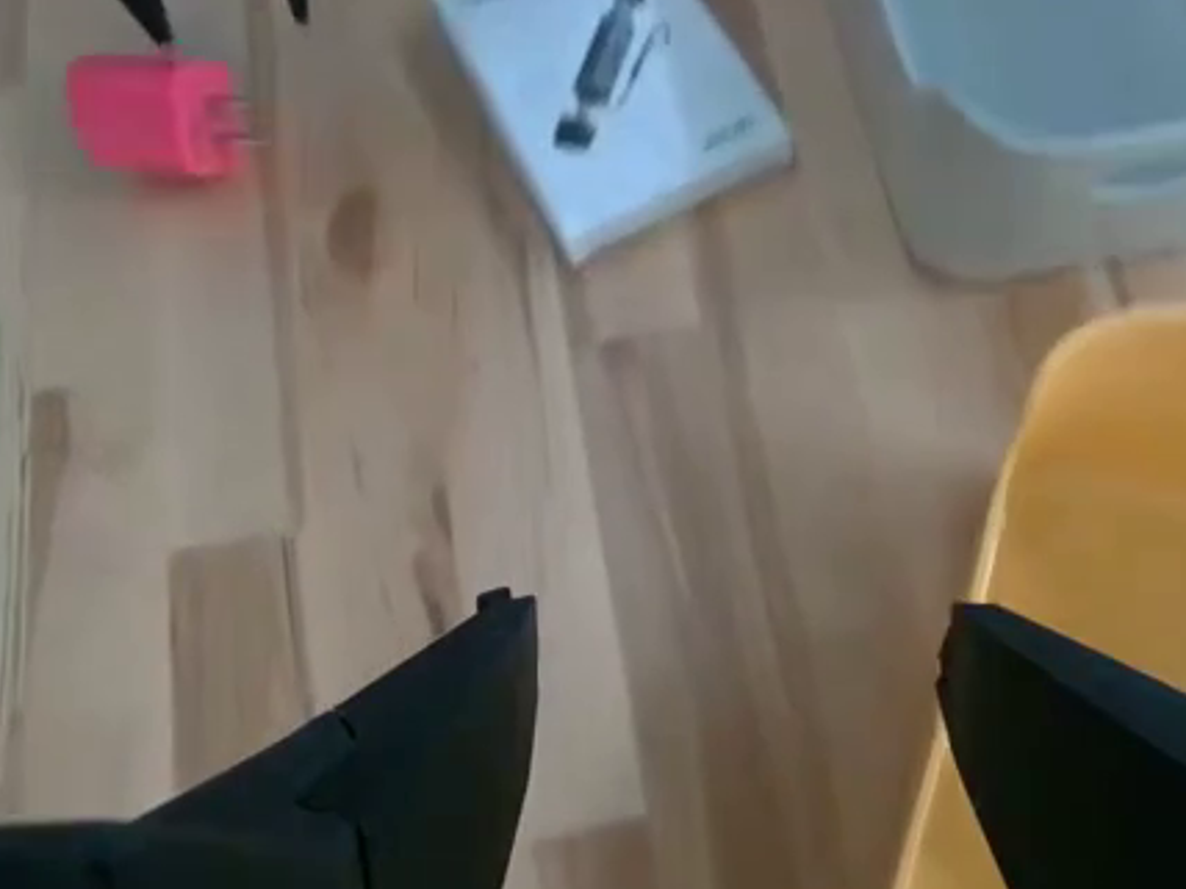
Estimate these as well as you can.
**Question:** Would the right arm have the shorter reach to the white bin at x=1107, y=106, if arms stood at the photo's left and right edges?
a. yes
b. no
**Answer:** a. yes

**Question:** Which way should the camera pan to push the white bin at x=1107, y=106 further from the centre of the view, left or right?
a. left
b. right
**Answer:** a. left

